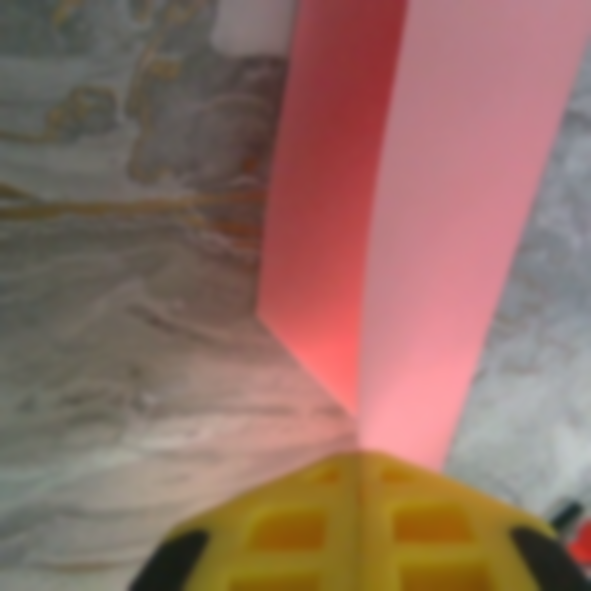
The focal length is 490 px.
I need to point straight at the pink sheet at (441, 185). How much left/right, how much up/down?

1.6 centimeters right, 5.2 centimeters up

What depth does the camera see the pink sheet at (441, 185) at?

8.9 centimeters

